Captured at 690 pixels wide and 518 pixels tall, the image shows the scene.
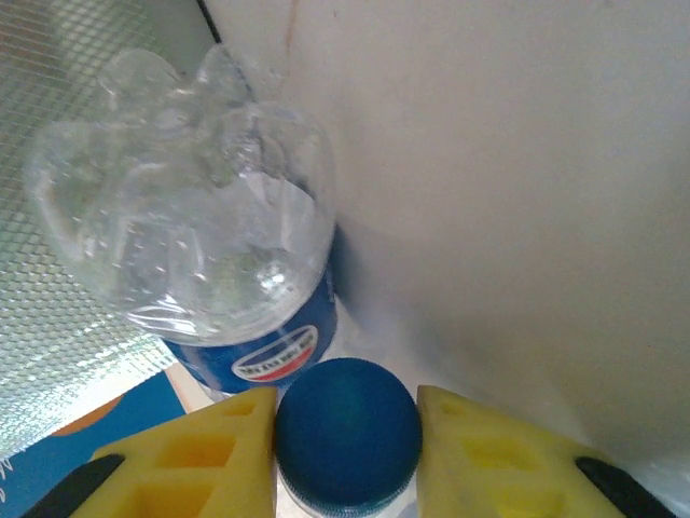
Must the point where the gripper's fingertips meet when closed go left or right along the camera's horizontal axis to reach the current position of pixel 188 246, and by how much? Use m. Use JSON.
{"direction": "left", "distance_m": 0.031}

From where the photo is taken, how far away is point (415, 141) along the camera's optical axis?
7.1cm

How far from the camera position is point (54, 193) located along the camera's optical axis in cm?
7.6

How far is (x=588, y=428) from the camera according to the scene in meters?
0.063

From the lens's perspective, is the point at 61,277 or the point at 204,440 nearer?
the point at 204,440

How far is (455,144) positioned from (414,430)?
2.02 inches

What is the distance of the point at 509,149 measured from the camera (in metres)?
0.054

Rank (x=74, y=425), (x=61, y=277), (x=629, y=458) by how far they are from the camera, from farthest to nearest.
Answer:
(x=74, y=425), (x=61, y=277), (x=629, y=458)

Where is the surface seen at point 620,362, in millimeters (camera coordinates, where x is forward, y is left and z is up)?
(52, -35, -13)

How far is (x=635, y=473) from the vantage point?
2.30 inches

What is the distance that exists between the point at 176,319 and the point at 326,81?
60 millimetres

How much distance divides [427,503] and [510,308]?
0.116 ft

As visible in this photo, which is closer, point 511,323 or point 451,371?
point 511,323

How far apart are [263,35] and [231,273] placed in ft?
0.214

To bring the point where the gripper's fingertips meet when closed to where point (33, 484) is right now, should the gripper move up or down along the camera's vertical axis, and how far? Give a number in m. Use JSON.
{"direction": "down", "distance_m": 0.240}

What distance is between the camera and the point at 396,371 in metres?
0.129

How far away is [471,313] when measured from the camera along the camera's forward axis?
7.7 centimetres

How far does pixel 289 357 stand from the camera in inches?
4.65

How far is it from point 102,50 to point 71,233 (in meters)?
0.086

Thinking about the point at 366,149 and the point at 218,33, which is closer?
the point at 366,149

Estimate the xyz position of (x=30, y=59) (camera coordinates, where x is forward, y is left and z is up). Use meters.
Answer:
(0.127, 0.094, 0.060)

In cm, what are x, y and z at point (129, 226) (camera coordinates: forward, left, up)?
(7.6, 3.9, 0.6)

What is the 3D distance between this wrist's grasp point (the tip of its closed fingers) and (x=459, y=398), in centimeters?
2.5

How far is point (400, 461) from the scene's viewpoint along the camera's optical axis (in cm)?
7.5

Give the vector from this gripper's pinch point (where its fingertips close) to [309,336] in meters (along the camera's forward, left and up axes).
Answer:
(0.025, 0.011, 0.012)

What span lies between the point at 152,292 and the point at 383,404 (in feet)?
0.165

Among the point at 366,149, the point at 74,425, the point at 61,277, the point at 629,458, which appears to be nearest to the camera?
the point at 629,458
